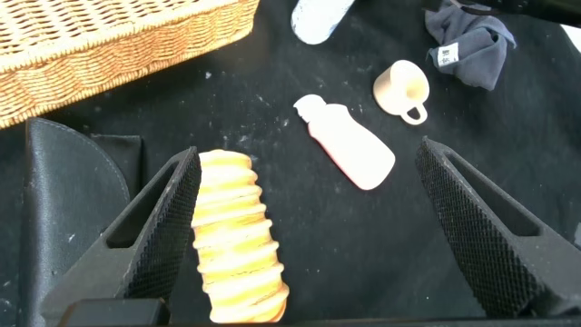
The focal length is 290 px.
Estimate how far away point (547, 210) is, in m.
0.414
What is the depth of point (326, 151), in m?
0.314
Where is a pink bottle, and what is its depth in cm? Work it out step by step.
Pixel: (359, 153)
Edge pixels: (303, 97), (384, 178)
Span in pixels = √((384 - 303)² + (178 - 97)²) = 115 px
Real span ≈ 11.6 cm
Distance = focal length × real span / span in pixels = 290 × 11.6 / 115 = 29.3 cm
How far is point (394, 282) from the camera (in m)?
0.298
